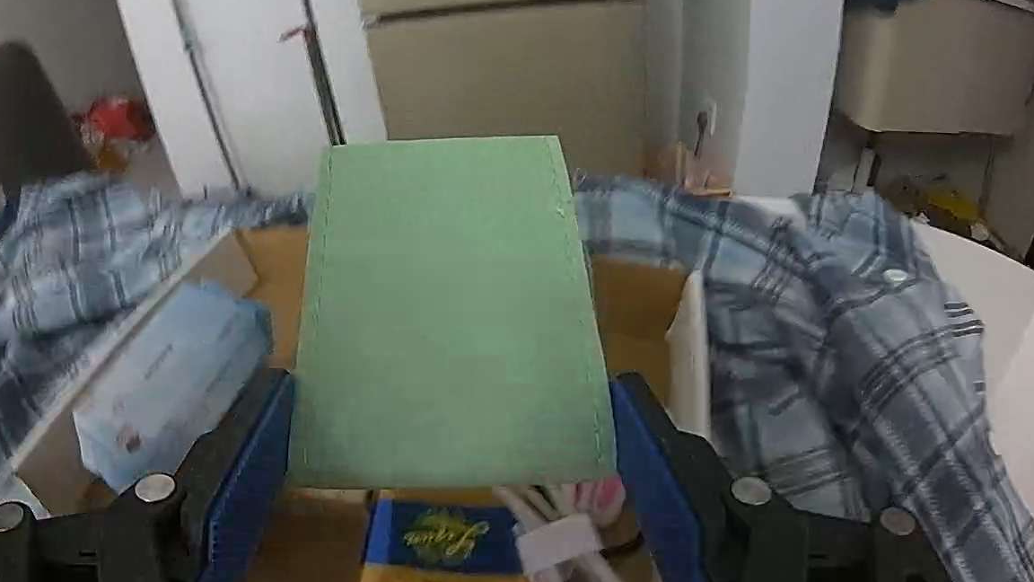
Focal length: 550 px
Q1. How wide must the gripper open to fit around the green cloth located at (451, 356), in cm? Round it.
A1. 7 cm

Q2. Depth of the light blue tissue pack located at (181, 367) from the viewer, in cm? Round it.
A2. 17 cm

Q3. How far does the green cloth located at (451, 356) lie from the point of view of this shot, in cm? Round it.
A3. 12 cm

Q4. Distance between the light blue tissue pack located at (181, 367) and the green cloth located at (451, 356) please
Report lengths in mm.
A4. 106 mm

